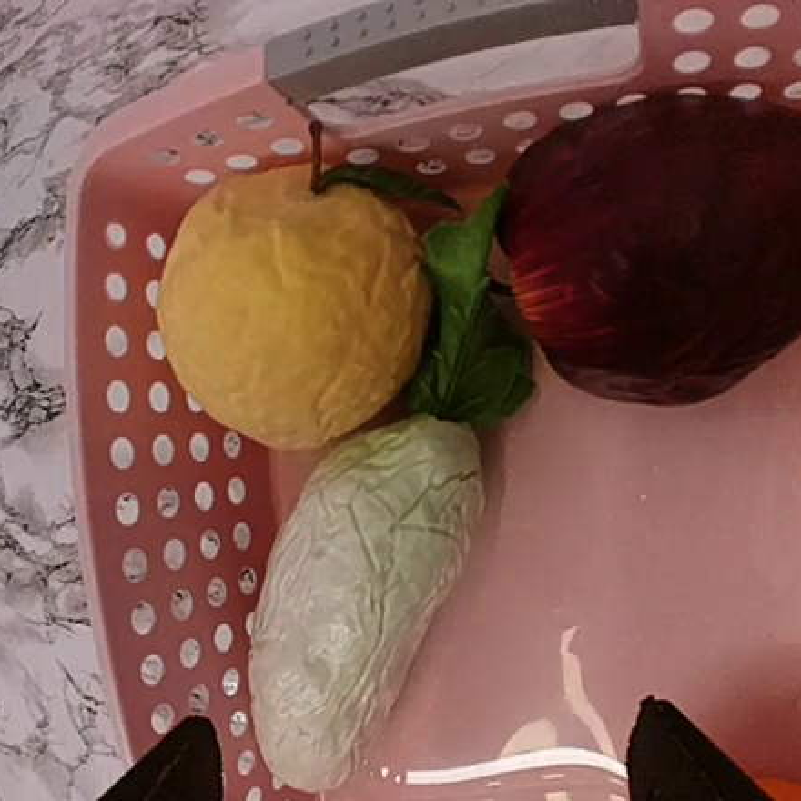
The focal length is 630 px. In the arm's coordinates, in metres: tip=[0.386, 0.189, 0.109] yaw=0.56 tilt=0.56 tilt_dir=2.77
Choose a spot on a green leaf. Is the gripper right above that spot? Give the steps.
Green leaf: pixel (474, 381)
Where the gripper would land: (529, 597)
Offset right in the image ≈ -0.010 m
Offset up in the image ≈ 0.064 m
Image right, in the arm's axes = (cos(yaw), sin(yaw)) = (cos(0.56), sin(0.56)) = (0.847, 0.531)
Image up, in the arm's axes = (-sin(yaw), cos(yaw)) = (-0.531, 0.847)
Move = offset right × image right + offset up × image up = -0.010 × (0.847, 0.531) + 0.064 × (-0.531, 0.847) = (-0.042, 0.049) m
Target = tip + move = (0.386, 0.189) + (-0.042, 0.049) = (0.344, 0.238) m
Distance to move = √((-0.042)² + 0.049²) = 0.065 m
Lined up (within 0.02 m)? 0.065 ≥ 0.02, so no
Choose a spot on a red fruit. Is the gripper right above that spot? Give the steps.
Red fruit: pixel (679, 235)
Where the gripper would land: (529, 597)
Offset right in the image ≈ 0.043 m
Offset up in the image ≈ 0.087 m
Image right, in the arm's axes = (cos(yaw), sin(yaw)) = (cos(0.56), sin(0.56)) = (0.847, 0.531)
Image up, in the arm's axes = (-sin(yaw), cos(yaw)) = (-0.531, 0.847)
Move = offset right × image right + offset up × image up = 0.043 × (0.847, 0.531) + 0.087 × (-0.531, 0.847) = (-0.010, 0.097) m
Target = tip + move = (0.386, 0.189) + (-0.010, 0.097) = (0.376, 0.286) m
Distance to move = √((-0.010)² + 0.097²) = 0.098 m
Lined up (within 0.02 m)? 0.098 ≥ 0.02, so no
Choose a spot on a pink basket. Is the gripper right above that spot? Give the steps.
Pink basket: pixel (778, 556)
Where the gripper would land: (529, 597)
Offset right in the image ≈ 0.075 m
Offset up in the image ≈ 0.013 m
Image right, in the arm's axes = (cos(yaw), sin(yaw)) = (cos(0.56), sin(0.56)) = (0.847, 0.531)
Image up, in the arm's axes = (-sin(yaw), cos(yaw)) = (-0.531, 0.847)
Move = offset right × image right + offset up × image up = 0.075 × (0.847, 0.531) + 0.013 × (-0.531, 0.847) = (0.057, 0.051) m
Target = tip + move = (0.386, 0.189) + (0.057, 0.051) = (0.443, 0.240) m
Distance to move = √(0.057² + 0.051²) = 0.076 m
Lined up (within 0.02 m)? 0.076 ≥ 0.02, so no
